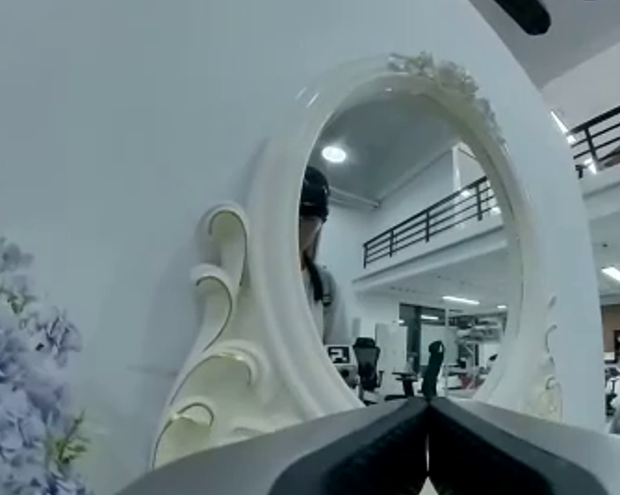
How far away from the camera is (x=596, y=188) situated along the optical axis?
1.816 meters

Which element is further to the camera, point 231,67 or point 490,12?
point 490,12

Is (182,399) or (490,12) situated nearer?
(182,399)

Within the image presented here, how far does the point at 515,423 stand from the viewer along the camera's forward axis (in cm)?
6.2

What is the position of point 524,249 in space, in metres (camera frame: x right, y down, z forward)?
(0.431, 0.000, 0.457)

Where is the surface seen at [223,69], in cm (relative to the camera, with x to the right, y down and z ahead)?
(-12.2, -22.1, 34.5)

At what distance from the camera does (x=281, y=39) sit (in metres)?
0.385

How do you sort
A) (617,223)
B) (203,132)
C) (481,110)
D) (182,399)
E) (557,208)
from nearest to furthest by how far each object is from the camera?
(182,399) < (203,132) < (481,110) < (557,208) < (617,223)

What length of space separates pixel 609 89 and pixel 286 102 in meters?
5.078

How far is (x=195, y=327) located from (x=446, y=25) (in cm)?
89.3

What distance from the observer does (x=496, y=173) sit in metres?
0.499

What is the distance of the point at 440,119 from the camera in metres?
0.492

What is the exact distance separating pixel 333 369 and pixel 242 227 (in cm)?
16.3

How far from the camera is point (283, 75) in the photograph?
0.366 meters

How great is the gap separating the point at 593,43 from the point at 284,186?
4.884 m

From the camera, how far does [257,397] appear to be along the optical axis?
0.829 feet

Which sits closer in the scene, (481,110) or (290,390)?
(290,390)

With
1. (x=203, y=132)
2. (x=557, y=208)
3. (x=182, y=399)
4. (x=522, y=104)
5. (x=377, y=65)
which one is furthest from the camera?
(x=522, y=104)

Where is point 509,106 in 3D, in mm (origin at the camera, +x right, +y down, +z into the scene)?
(535, -429, 616)

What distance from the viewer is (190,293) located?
0.879ft

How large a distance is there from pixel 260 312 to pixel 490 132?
0.550m

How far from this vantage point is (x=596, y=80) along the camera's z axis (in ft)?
7.501

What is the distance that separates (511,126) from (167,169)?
0.752 m
